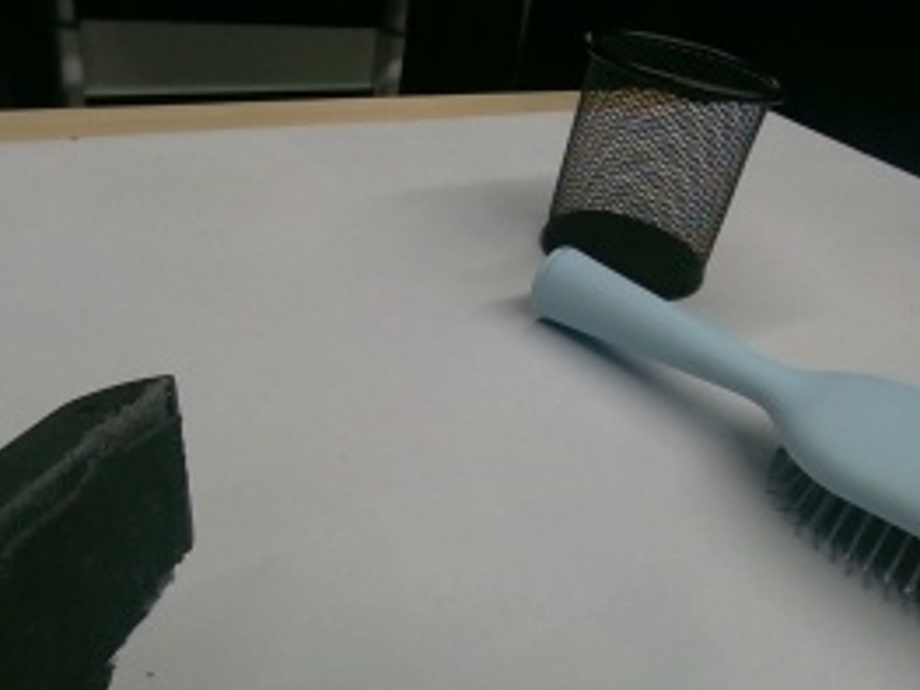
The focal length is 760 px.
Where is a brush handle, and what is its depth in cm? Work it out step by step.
Position in the image: (589, 299)
Edge pixels: (539, 273), (783, 395)
Size in pixels = sqrt((783 - 539)**2 + (395 - 273)**2) = 273 px
Physical size ~ 10.3 cm
Distance = focal length * physical size / size in pixels = 760 * 10.3 / 273 = 28.7 cm
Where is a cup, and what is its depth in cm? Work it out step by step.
Position in the image: (673, 106)
Edge pixels: (576, 129), (733, 189)
Size in pixels = sqrt((733 - 576)**2 + (189 - 129)**2) = 168 px
Physical size ~ 7.3 cm
Distance = focal length * physical size / size in pixels = 760 * 7.3 / 168 = 33.0 cm
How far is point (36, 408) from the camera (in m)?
0.22
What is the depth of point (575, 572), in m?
0.21
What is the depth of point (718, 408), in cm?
29.1
